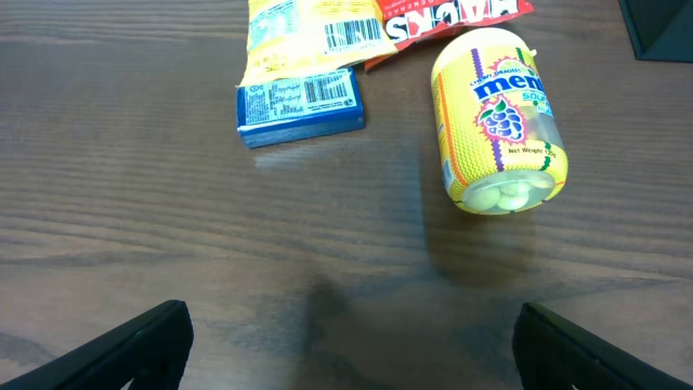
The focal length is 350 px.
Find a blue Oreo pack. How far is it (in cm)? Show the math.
Location: (301, 107)
Opposite edges: (238, 118), (359, 97)
Apparent size = sqrt((359 - 238)^2 + (118 - 97)^2) = 123 px
Physical size: about 7.5 cm
Distance from the camera = focal length * physical size / apparent size = 350 * 7.5 / 123 = 21.3 cm
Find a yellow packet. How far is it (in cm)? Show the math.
Location: (311, 36)
Opposite edges: (248, 42), (392, 42)
Apparent size = 392 - 248 = 144 px
Physical size: about 10.1 cm
Distance from the camera = focal length * physical size / apparent size = 350 * 10.1 / 144 = 24.5 cm
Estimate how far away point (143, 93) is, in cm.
26.2
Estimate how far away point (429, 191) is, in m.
0.205
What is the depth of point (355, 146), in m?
0.224
